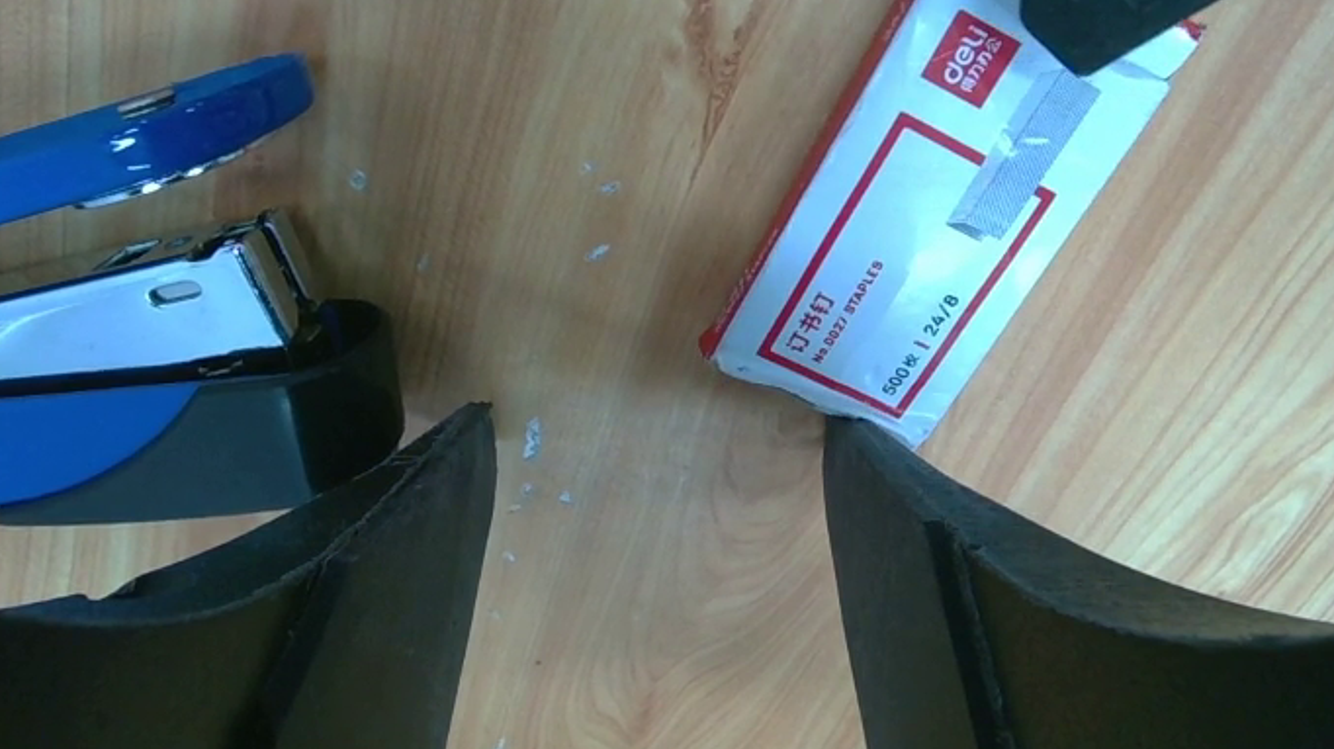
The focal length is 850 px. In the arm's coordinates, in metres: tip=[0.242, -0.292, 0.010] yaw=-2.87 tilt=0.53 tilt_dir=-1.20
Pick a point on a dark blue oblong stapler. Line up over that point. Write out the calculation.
Dark blue oblong stapler: pixel (135, 384)
Going straight down, the gripper lands at: (659, 417)
Error right in the image ≈ -0.074 m
Error up in the image ≈ 0.017 m
Image right, in the arm's axes = (cos(yaw), sin(yaw)) = (cos(-2.87), sin(-2.87)) = (-0.963, -0.268)
Image up, in the arm's axes = (-sin(yaw), cos(yaw)) = (0.268, -0.963)
Move = error right * image right + error up * image up = -0.074 * (-0.963, -0.268) + 0.017 * (0.268, -0.963) = (0.076, 0.003) m
Goal = tip + move = (0.242, -0.292) + (0.076, 0.003) = (0.318, -0.289) m
Length of the move = sqrt(0.076^2 + 0.003^2) = 0.076 m
Lined up already (within 0.02 m)? 0.076 >= 0.02, so no
